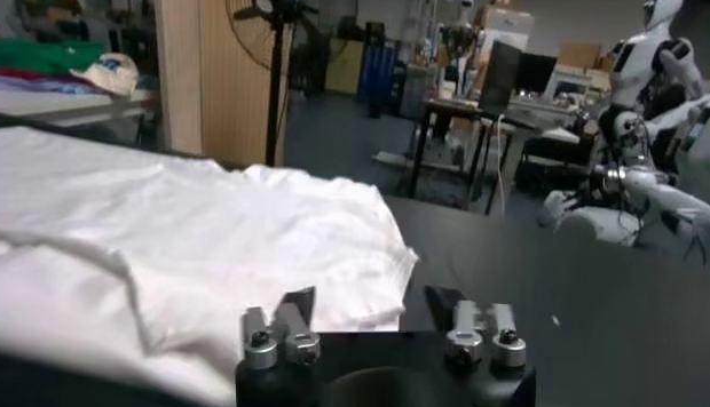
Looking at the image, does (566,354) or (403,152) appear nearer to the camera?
(566,354)

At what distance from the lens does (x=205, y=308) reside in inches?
10.55

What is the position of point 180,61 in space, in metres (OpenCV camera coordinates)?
(-0.520, -0.424, 1.117)

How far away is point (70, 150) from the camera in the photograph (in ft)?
1.695

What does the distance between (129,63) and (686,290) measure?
1.252m

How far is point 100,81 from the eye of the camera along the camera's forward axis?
0.900 metres

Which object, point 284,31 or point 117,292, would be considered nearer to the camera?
point 117,292

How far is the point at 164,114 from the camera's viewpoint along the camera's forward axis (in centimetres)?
103.9

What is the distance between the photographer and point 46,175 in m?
0.437

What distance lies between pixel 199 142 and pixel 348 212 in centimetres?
119.8

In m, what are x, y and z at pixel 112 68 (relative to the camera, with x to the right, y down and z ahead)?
(-0.617, -0.345, 0.951)

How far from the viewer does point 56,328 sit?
0.238 m

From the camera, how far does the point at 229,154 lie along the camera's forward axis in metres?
1.983

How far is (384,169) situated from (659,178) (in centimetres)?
224.5

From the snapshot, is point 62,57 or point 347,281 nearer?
point 347,281

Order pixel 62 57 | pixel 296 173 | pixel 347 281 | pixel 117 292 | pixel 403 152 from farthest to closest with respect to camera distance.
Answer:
pixel 403 152, pixel 62 57, pixel 296 173, pixel 347 281, pixel 117 292

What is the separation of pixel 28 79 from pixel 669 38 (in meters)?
2.776

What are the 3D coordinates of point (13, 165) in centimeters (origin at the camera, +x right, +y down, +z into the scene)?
(-41.3, -4.6, 45.0)

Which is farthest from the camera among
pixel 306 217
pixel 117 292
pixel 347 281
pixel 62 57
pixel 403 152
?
pixel 403 152

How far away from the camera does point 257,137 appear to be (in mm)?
1903

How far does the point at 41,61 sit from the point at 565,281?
113.4 centimetres

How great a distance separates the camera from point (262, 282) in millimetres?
308

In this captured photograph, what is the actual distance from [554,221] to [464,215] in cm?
224.9
